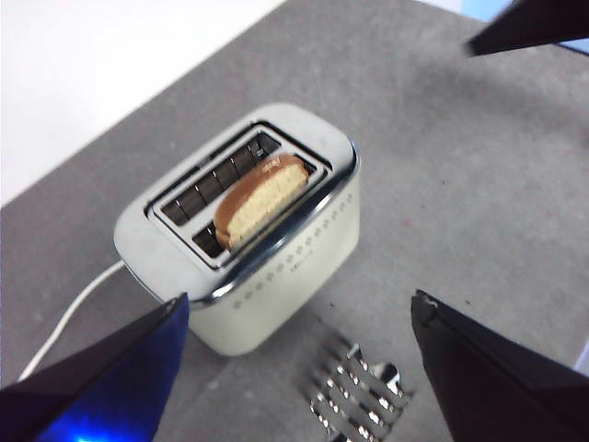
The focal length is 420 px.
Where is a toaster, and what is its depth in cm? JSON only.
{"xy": [244, 290], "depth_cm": 38.4}
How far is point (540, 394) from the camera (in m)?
0.075
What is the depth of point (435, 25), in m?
0.824
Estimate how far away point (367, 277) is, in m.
0.551
